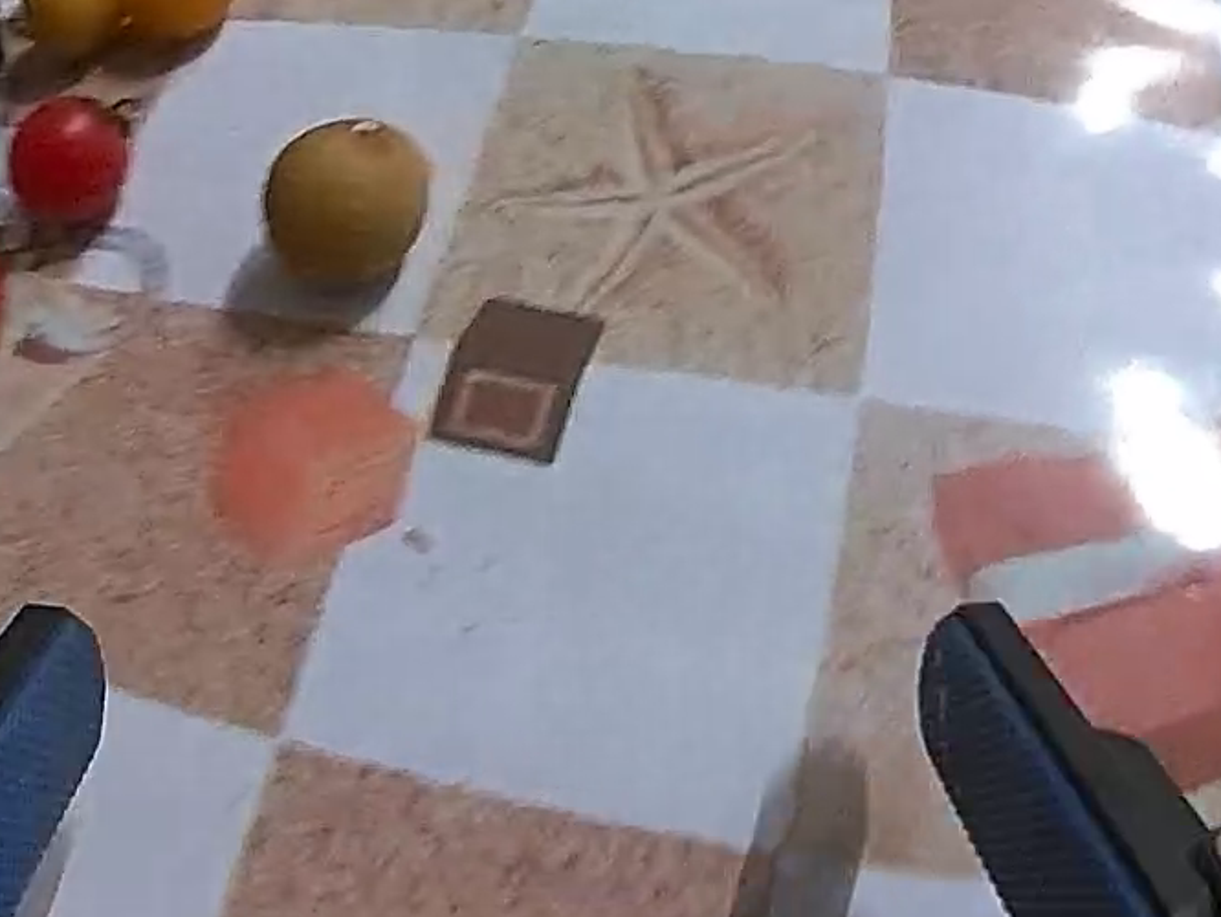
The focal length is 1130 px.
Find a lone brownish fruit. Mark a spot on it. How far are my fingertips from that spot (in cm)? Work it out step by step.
Where the fingertips would meet: pixel (515, 628), depth ≈ 12.9 cm
Lone brownish fruit: pixel (347, 204), depth ≈ 16.0 cm
Forward = object depth - fingertip depth = 16.0 - 12.9 = 3.1 cm
Right of the fingertips ≈ -2.4 cm
Down from the fingertips ≈ -5.3 cm
Total distance = √(forward² + right² + down²) = √(3.1² + (-2.4)² + (-5.3)²) = 6.6 cm
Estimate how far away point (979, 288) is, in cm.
15.9
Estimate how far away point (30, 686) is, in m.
0.098
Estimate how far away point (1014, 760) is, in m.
0.087
